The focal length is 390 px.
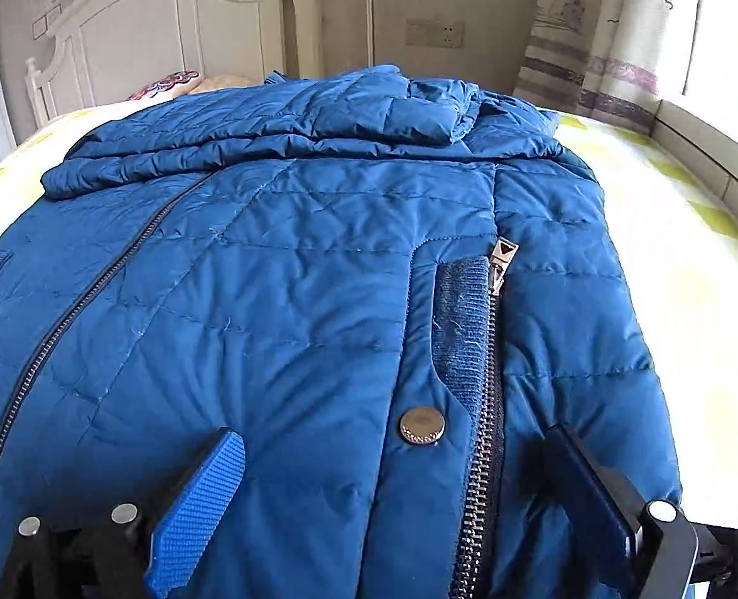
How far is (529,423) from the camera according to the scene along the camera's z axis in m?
0.103

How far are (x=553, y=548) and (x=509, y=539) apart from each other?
12 mm

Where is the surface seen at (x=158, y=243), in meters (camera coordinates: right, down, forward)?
(-0.108, -0.030, 0.177)

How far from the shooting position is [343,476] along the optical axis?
0.096m

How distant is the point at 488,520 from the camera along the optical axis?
0.086 meters

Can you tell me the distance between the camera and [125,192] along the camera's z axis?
24.8cm

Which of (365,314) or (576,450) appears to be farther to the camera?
(365,314)

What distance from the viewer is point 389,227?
174 millimetres

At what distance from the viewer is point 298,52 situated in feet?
3.413

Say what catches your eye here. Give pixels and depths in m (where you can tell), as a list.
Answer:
- white headboard (175, 27)
- snap (421, 426): 0.105 m

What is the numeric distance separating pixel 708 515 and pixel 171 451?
0.615ft

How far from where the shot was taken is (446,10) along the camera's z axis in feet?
2.999

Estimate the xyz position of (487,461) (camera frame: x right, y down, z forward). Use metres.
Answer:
(0.032, 0.045, 0.096)

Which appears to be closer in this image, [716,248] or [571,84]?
[716,248]

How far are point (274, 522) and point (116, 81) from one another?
1.739 metres

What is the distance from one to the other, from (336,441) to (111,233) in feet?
0.631

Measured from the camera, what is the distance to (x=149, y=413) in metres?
0.110

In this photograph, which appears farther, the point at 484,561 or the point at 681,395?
the point at 681,395
